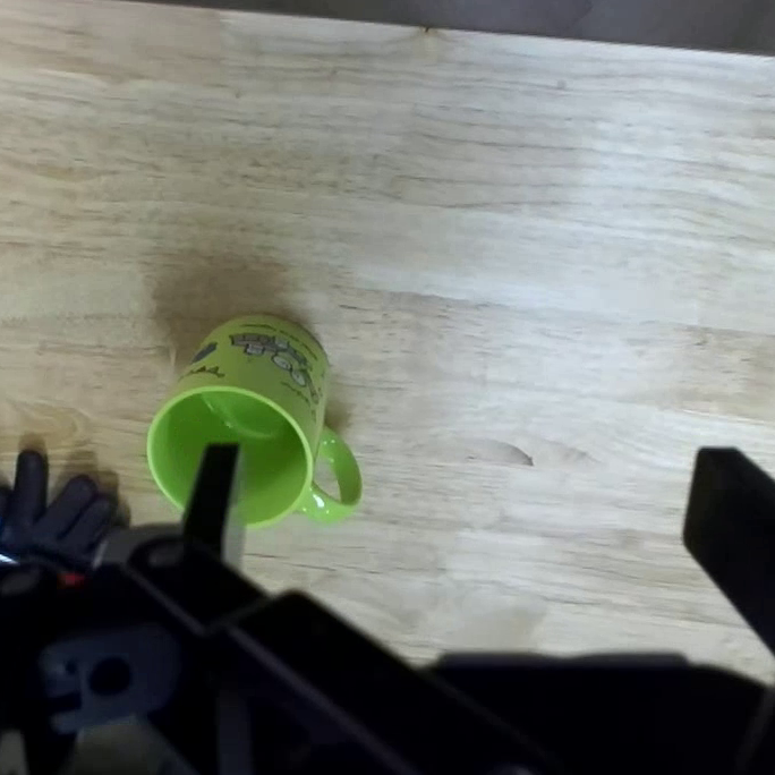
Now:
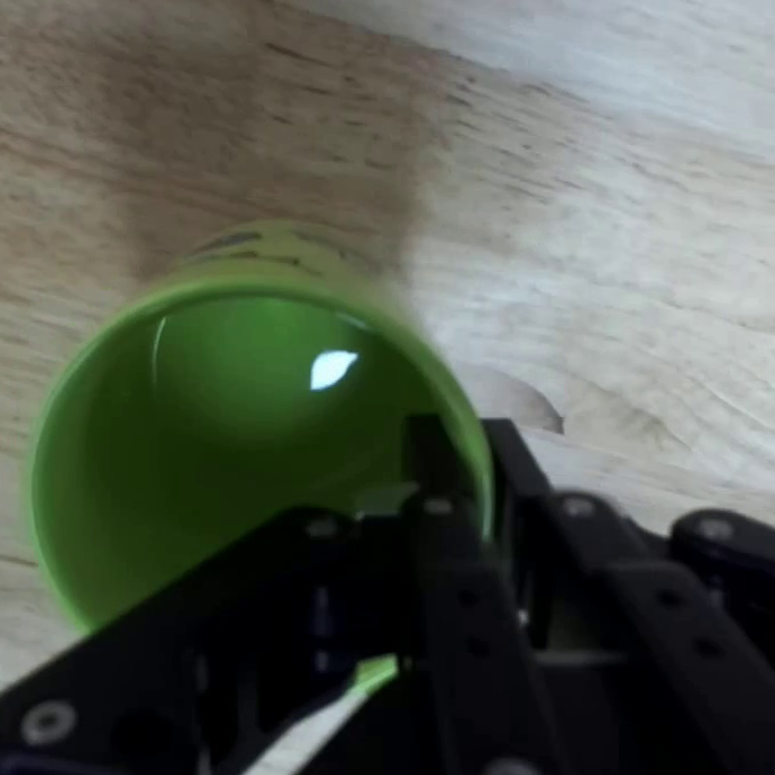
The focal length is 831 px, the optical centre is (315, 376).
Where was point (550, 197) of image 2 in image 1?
[501, 354]
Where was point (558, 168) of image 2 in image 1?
[502, 340]
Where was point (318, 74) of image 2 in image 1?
[369, 315]
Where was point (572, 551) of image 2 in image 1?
on the gripper
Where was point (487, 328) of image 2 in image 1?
[480, 419]
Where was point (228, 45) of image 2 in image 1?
[322, 309]
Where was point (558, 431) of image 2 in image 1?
[529, 464]
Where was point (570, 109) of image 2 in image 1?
[503, 312]
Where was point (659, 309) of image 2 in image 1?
[573, 399]
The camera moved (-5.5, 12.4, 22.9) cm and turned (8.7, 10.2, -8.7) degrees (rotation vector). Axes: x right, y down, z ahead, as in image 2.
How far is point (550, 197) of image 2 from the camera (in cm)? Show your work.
In image 1: (501, 354)
Lens distortion: small
Without the rotation = (501, 354) rotated by (-8.7, -10.2, 8.7) degrees = (343, 497)
Shift in y = 497 − 197 = 300 px
Pixels from centre = 497 − 376 = 121 px
Depth = (focal length × move down − pixels from centre × move ahead) / shift = (831 × 12.4 − 121 × 22.9) / 300 = (10304.4 − 2770.9) / 300 = 7533.5 / 300 = 25.1 cm
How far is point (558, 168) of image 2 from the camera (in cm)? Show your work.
In image 1: (502, 340)
Lens distortion: small
Without the rotation = (502, 340) rotated by (-8.7, -10.2, 8.7) degrees = (346, 483)
Shift in y = 483 − 168 = 315 px
Pixels from centre = 483 − 376 = 107 px
Depth = (focal length × move down − pixels from centre × move ahead) / shift = (831 × 12.4 − 107 × 22.9) / 315 = (10304.4 − 2450.3) / 315 = 7854.1 / 315 = 24.9 cm
